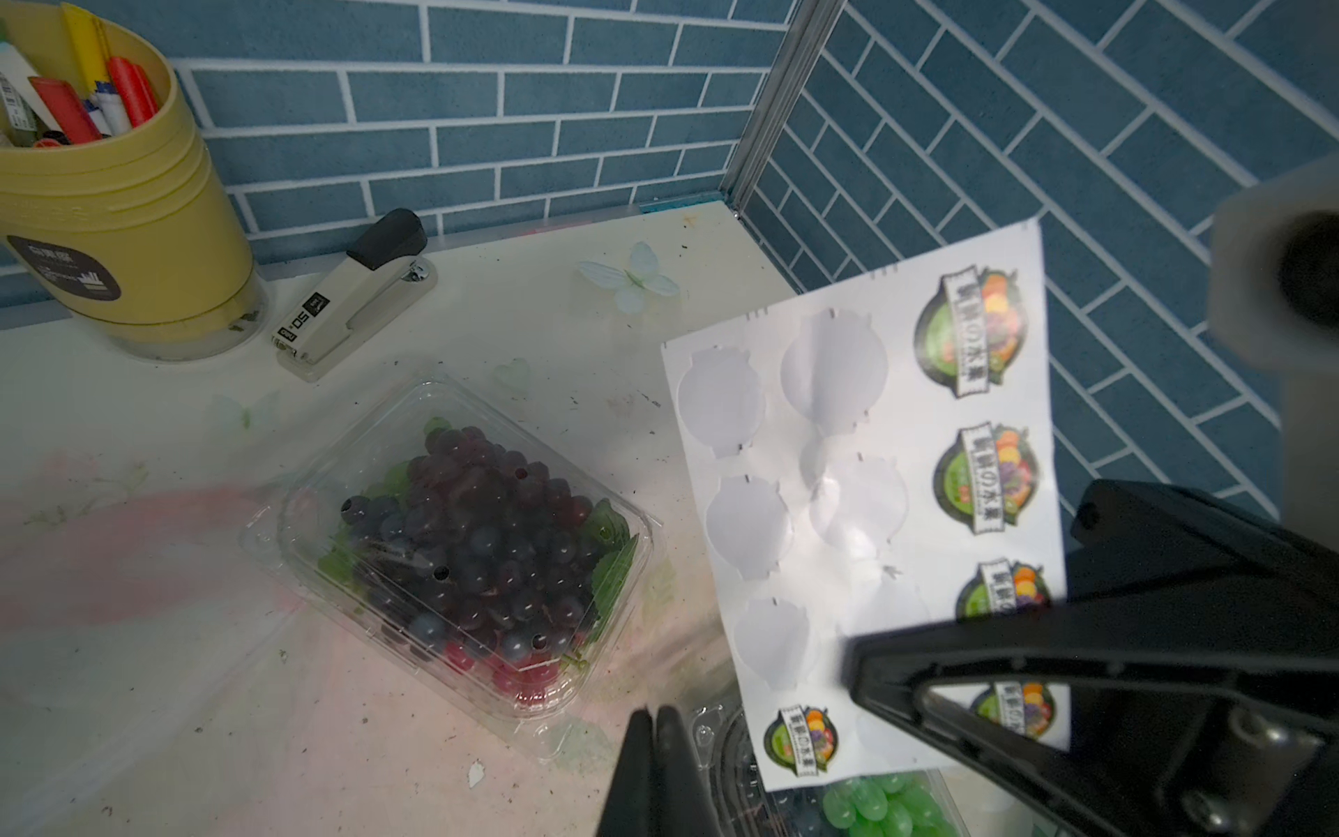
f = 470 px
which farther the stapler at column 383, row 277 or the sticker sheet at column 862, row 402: stapler
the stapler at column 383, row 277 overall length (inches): 5.7
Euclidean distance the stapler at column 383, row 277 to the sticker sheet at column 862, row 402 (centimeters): 40.3
